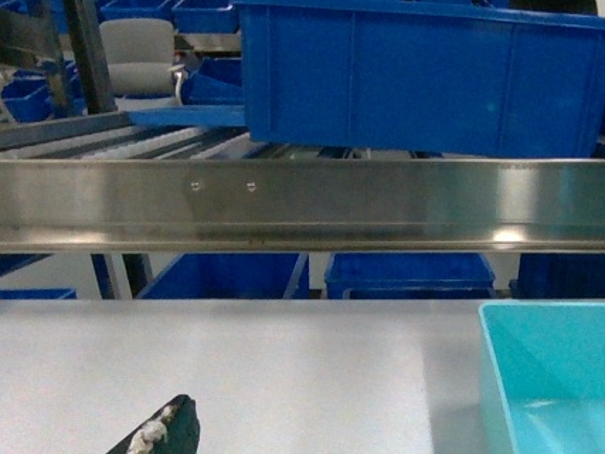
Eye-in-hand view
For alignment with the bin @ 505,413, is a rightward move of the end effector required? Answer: Yep
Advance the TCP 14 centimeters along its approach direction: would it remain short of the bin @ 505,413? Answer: Yep
